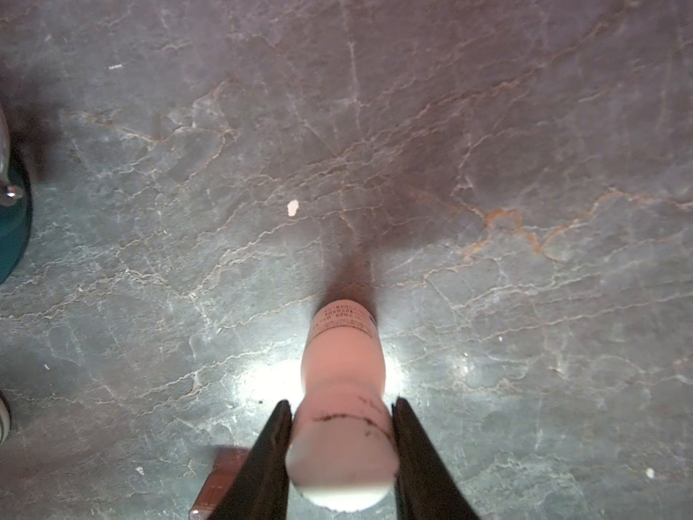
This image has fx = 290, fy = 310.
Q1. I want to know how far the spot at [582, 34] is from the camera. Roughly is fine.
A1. approx. 5 in

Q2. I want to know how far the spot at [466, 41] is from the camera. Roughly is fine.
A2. approx. 5 in

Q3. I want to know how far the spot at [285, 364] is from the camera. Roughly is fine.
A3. approx. 6 in

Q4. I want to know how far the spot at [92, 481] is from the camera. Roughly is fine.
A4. approx. 7 in

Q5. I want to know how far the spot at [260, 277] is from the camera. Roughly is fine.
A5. approx. 6 in

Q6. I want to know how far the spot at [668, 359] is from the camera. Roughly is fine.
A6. approx. 6 in

